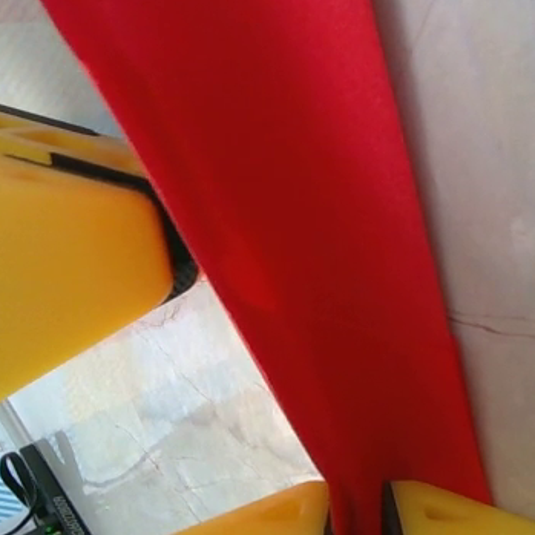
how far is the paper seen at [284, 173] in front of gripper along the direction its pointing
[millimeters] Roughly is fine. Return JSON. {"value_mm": 6}
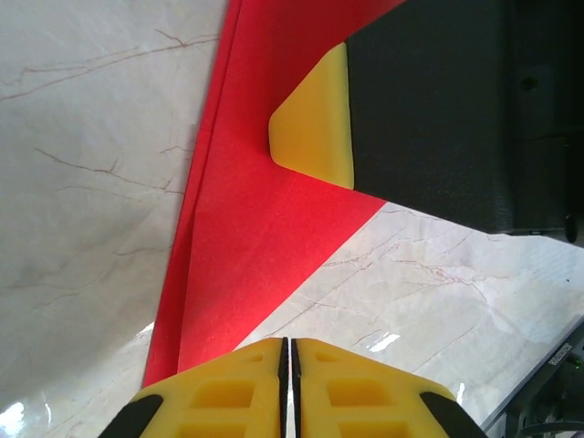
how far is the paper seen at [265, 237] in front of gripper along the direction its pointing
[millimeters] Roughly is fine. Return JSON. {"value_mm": 40}
